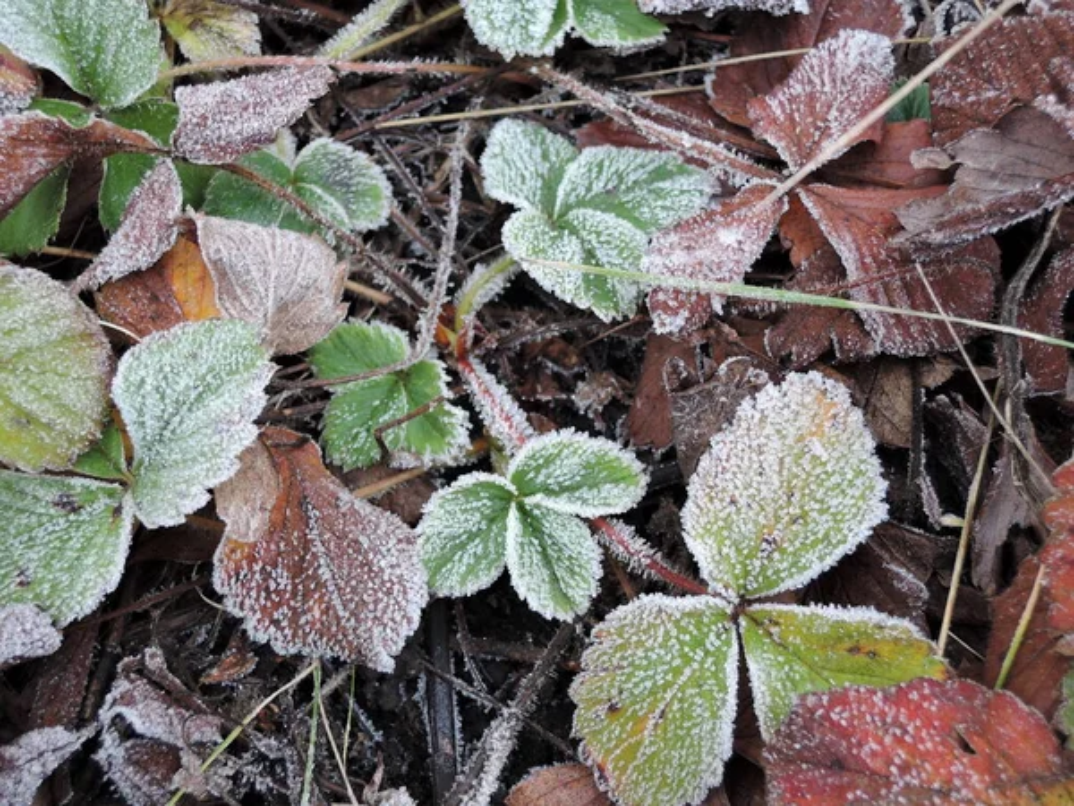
What's the minimum gripper opening that fits around the green strawberry leaf located at 784,489 (cm)? It measures about 3.8 centimeters.
